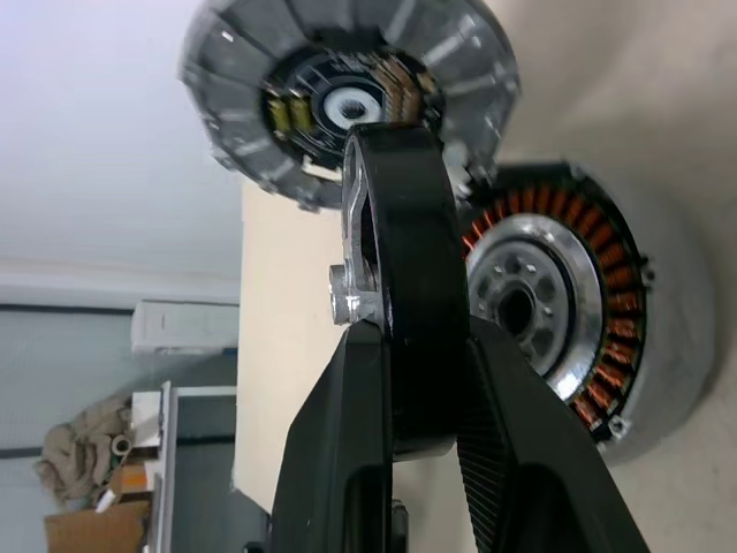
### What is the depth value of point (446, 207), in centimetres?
Roughly 7.8 centimetres.

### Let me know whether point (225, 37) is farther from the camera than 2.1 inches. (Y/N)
Y

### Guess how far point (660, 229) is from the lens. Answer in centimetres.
Maybe 10.9 centimetres.

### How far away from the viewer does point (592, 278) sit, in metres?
Depth: 0.120 metres.

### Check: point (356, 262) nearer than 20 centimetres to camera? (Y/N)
Y

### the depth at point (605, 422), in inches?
Its depth is about 4.5 inches.

